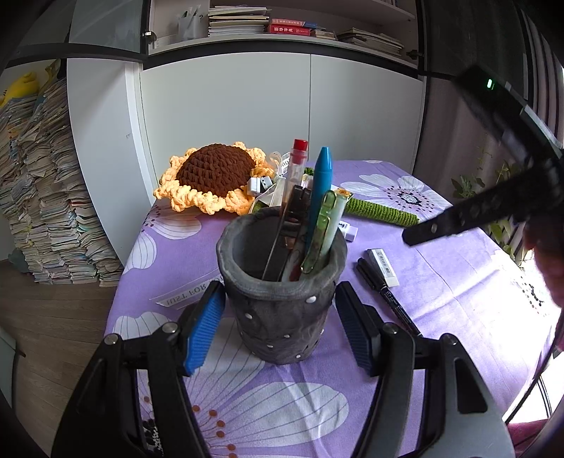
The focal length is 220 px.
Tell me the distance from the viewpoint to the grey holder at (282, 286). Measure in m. approximately 0.092 m
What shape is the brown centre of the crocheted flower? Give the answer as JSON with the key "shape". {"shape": "round"}
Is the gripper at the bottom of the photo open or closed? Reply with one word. Open
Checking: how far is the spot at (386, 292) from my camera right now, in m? approximately 0.195 m
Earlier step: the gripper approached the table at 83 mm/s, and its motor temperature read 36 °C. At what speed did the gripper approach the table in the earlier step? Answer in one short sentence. The gripper approached the table at 83 mm/s.
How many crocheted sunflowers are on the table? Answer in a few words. Just one sunflower.
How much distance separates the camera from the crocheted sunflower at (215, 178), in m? approximately 0.296 m
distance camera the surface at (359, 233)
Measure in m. approximately 0.284 m
